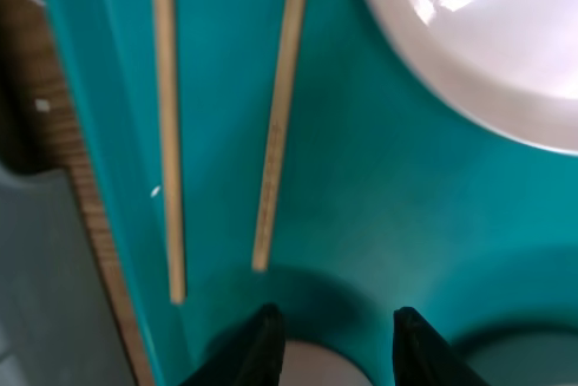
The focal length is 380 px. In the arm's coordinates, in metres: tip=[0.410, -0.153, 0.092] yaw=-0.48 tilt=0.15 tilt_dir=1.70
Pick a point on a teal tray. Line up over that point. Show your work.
Teal tray: pixel (452, 222)
Going straight down, the gripper lands at: (354, 201)
Offset right in the picture: about 0.044 m
Offset up in the picture: about -0.009 m
Picture right, in the arm's axes = (cos(yaw), sin(yaw)) = (cos(-0.48), sin(-0.48)) = (0.887, -0.462)
Picture up, in the arm's axes = (-sin(yaw), cos(yaw)) = (0.462, 0.887)
Move = offset right * picture right + offset up * picture up = 0.044 * (0.887, -0.462) + (-0.009) * (0.462, 0.887) = (0.035, -0.028) m
New position = tip + move = (0.410, -0.153) + (0.035, -0.028) = (0.445, -0.181) m
Length of the move = sqrt(0.035^2 + (-0.028)^2) = 0.045 m
Lined up before the move (within 0.02 m)? 0.045 >= 0.02, so no
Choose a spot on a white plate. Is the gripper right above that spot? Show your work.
White plate: pixel (567, 57)
Going straight down, the gripper lands at: (354, 201)
Offset right in the picture: about 0.076 m
Offset up in the picture: about 0.063 m
Picture right, in the arm's axes = (cos(yaw), sin(yaw)) = (cos(-0.48), sin(-0.48)) = (0.887, -0.462)
Picture up, in the arm's axes = (-sin(yaw), cos(yaw)) = (0.462, 0.887)
Move = offset right * picture right + offset up * picture up = 0.076 * (0.887, -0.462) + 0.063 * (0.462, 0.887) = (0.097, 0.021) m
New position = tip + move = (0.410, -0.153) + (0.097, 0.021) = (0.507, -0.132) m
Length of the move = sqrt(0.097^2 + 0.021^2) = 0.099 m
Lined up (within 0.02 m)? 0.099 >= 0.02, so no
